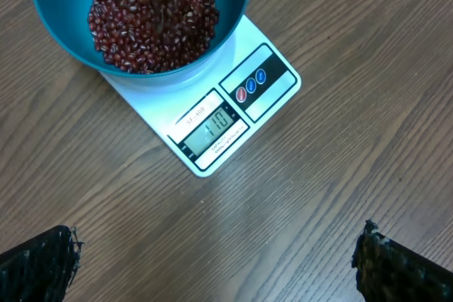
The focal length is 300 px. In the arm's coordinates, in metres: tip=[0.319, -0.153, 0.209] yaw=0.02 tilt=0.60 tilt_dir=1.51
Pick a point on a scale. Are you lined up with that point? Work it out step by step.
Scale: at (191, 97)
Spot straight below the gripper: (205, 200)
Offset right in the image ≈ -0.017 m
Offset up in the image ≈ 0.102 m
Image right, in the arm's axes = (cos(yaw), sin(yaw)) = (cos(0.02), sin(0.02)) = (1.000, 0.020)
Image up, in the arm's axes = (-sin(yaw), cos(yaw)) = (-0.020, 1.000)
Move = offset right × image right + offset up × image up = -0.017 × (1.000, 0.020) + 0.102 × (-0.020, 1.000) = (-0.019, 0.102) m
New position = tip + move = (0.319, -0.153) + (-0.019, 0.102) = (0.300, -0.051) m
Distance to move = √((-0.019)² + 0.102²) = 0.104 m
Lined up (within 0.02 m)? 0.104 ≥ 0.02, so no
